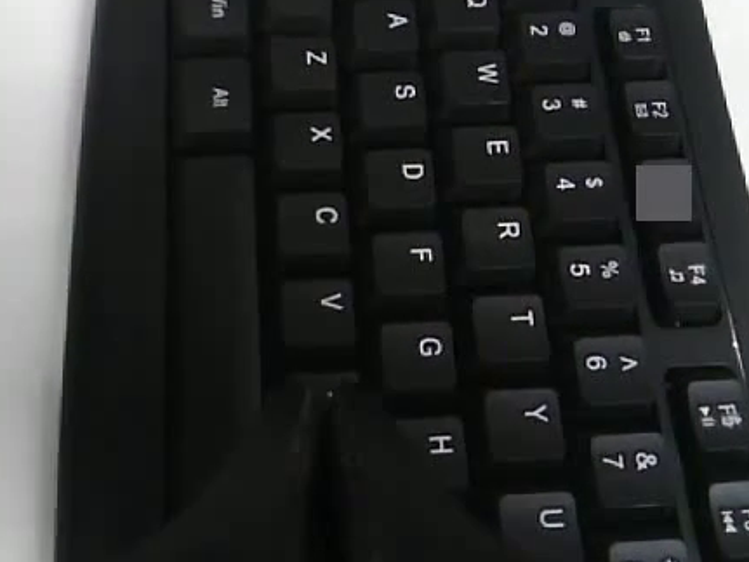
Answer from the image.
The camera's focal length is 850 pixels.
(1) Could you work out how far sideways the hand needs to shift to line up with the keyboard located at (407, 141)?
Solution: 2.0 cm right.
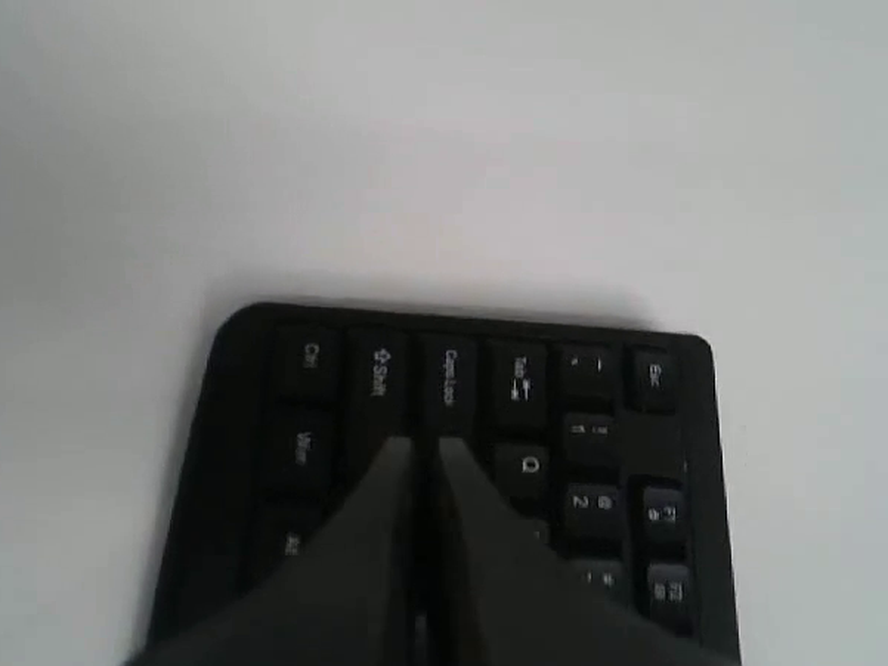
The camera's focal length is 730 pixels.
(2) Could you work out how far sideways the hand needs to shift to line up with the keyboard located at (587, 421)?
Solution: 4.5 cm right.
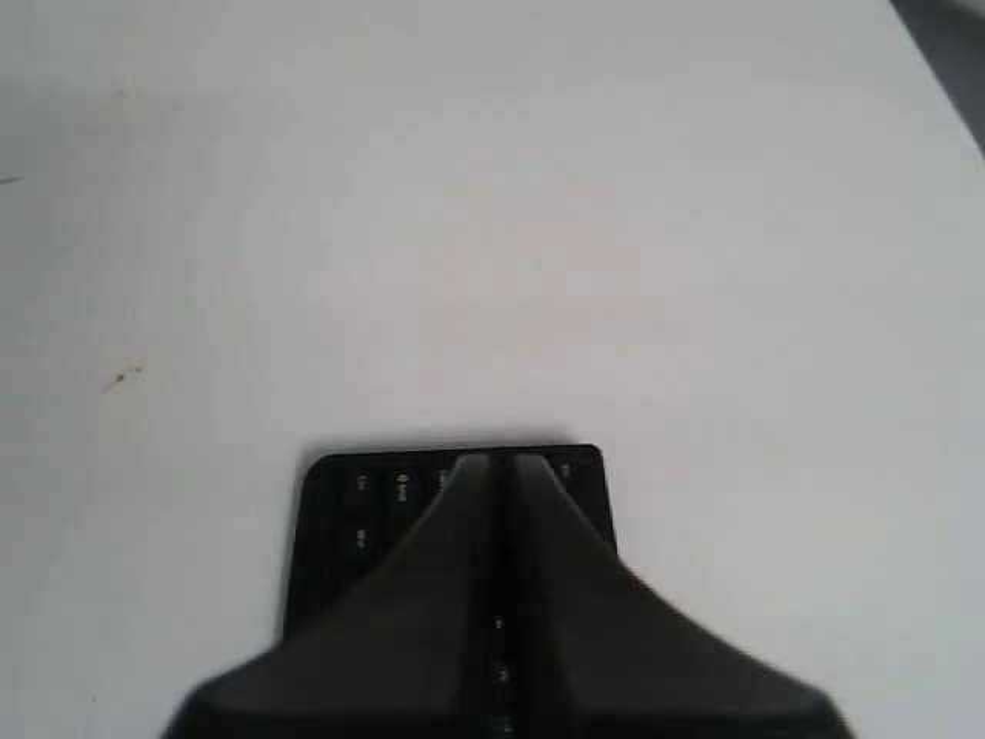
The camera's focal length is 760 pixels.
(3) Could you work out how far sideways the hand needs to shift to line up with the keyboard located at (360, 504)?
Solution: 5.8 cm left.
